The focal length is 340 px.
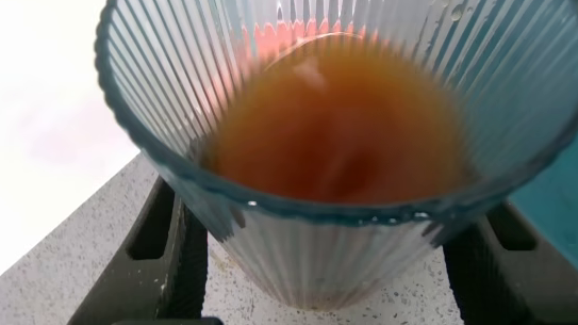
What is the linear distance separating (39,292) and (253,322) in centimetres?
29.6

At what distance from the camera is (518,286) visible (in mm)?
70

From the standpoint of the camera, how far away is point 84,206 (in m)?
0.424

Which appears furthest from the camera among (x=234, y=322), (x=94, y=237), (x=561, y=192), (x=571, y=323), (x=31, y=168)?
(x=94, y=237)

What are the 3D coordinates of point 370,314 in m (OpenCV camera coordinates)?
(0.059, 0.109, 0.246)

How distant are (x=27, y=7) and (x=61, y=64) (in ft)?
0.170

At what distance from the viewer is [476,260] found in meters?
0.085

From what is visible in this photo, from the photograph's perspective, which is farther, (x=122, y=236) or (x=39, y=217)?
(x=39, y=217)

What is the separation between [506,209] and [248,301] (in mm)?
246

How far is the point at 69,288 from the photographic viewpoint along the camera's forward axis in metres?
0.387

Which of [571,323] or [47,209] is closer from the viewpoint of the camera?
[571,323]

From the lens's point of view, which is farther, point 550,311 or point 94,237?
point 94,237

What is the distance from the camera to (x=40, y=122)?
33.3 cm

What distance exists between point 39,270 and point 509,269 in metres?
0.507

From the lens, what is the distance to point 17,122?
1.060 feet

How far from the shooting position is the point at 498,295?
0.246ft

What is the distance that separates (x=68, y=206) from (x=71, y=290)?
102 millimetres

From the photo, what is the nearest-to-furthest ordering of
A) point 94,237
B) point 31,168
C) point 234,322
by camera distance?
point 234,322
point 31,168
point 94,237

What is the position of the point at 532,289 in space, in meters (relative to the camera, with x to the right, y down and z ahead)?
(0.049, 0.026, 0.069)

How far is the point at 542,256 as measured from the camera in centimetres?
7.5

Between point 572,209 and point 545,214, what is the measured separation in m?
0.014

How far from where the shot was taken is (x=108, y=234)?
1.277 feet

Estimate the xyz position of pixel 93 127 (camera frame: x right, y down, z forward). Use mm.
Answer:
(-209, -37, 364)
